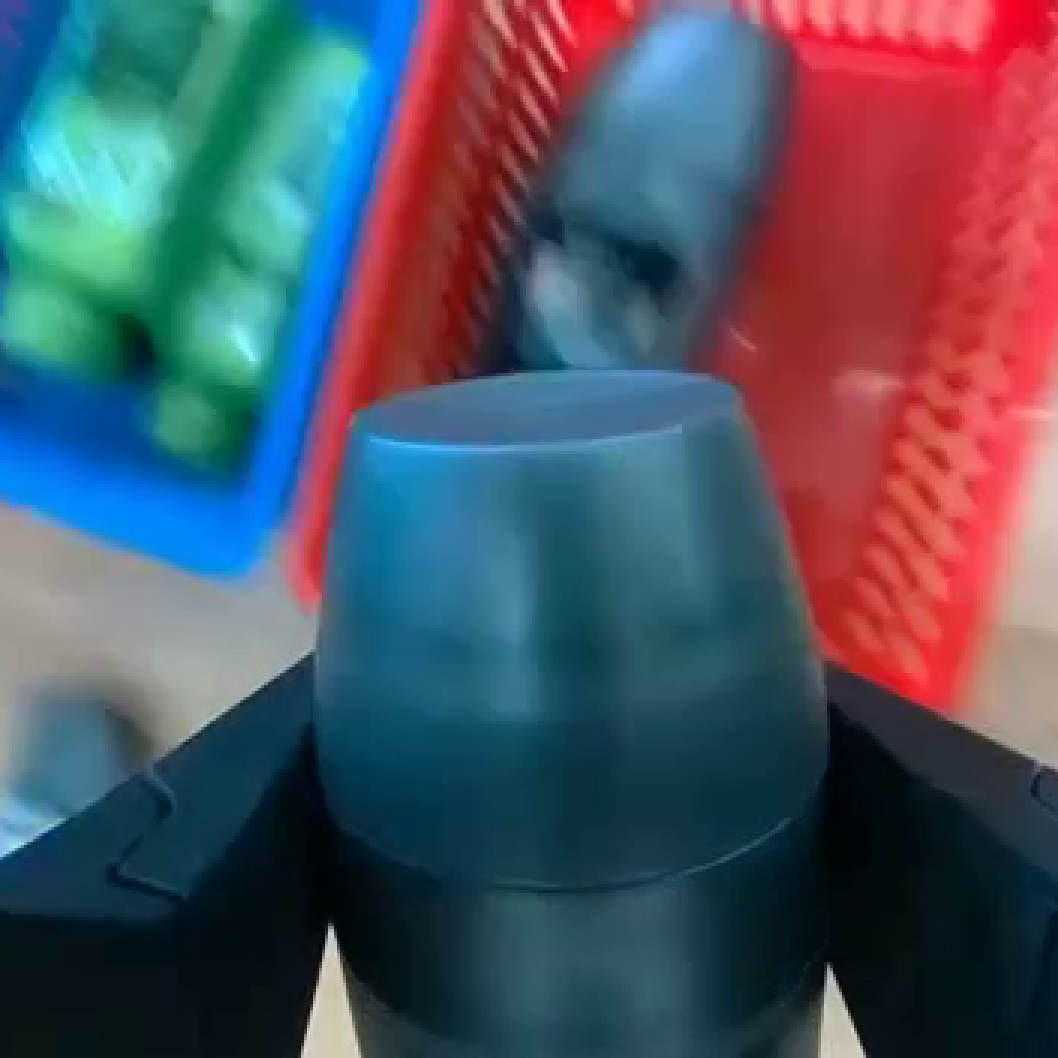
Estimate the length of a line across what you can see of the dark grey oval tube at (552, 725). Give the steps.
Physical size ≈ 4.1 cm
Opposite edges: (320, 725), (825, 725)
Size in pixels = 825 - 320 = 505 px
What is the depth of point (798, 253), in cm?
21.0
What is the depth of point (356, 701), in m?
0.08
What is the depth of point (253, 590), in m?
0.24
